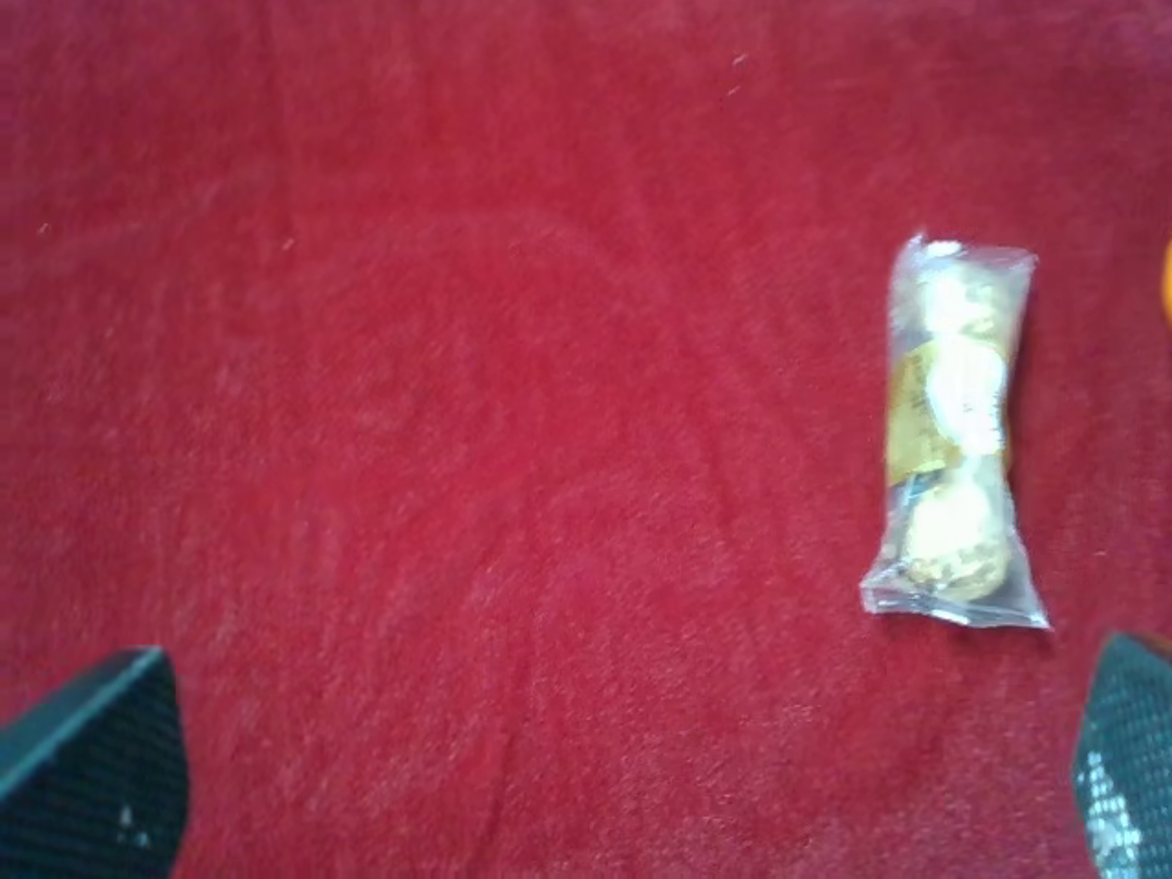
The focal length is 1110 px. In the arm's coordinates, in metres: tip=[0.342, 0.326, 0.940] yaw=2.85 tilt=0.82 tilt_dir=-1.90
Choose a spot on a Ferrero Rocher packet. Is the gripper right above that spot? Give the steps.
Ferrero Rocher packet: at (949, 563)
Going straight down, the gripper lands at: (581, 854)
Gap right in the picture ≈ 0.109 m
Gap up in the picture ≈ 0.078 m
Picture right, in the arm's axes = (cos(yaw), sin(yaw)) = (cos(2.85), sin(2.85)) = (-0.958, 0.287)
Picture up, in the arm's axes = (-sin(yaw), cos(yaw)) = (-0.287, -0.958)
Move = gap right × picture right + gap up × picture up = 0.109 × (-0.958, 0.287) + 0.078 × (-0.287, -0.958) = (-0.127, -0.043) m
Target = tip + move = (0.342, 0.326) + (-0.127, -0.043) = (0.215, 0.283) m
Length of the move = √((-0.127)² + (-0.043)²) = 0.134 m
Lined up (within 0.02 m)? 0.134 ≥ 0.02, so no
